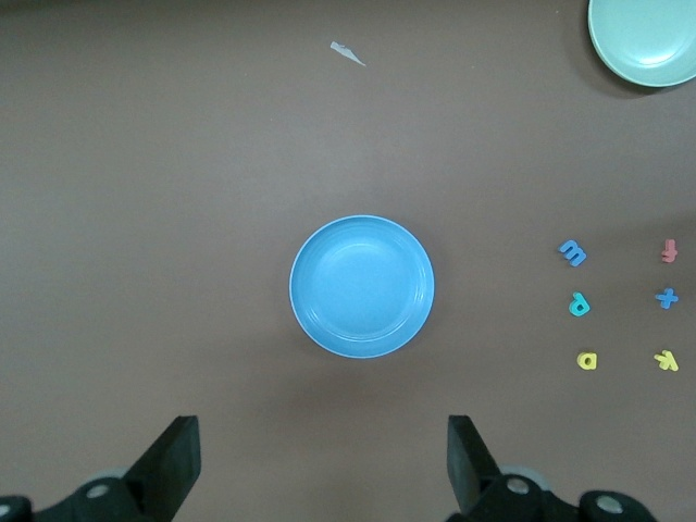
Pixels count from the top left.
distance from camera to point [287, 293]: 59.7 centimeters
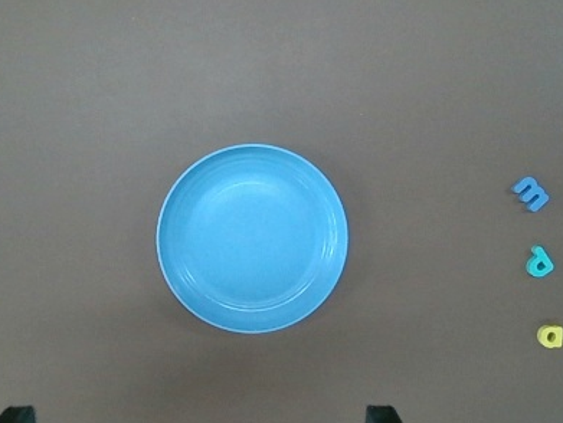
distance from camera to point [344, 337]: 62.1 centimeters
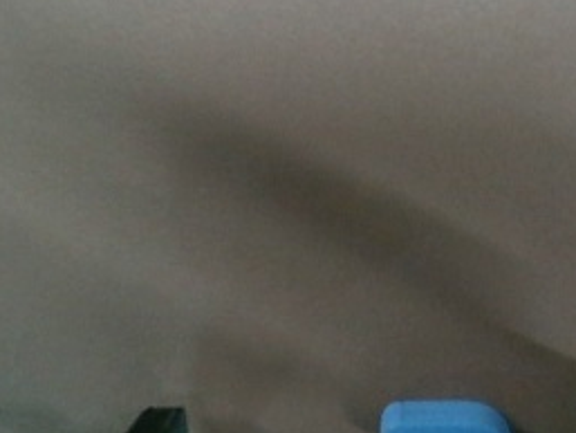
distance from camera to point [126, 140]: 14.9 centimeters
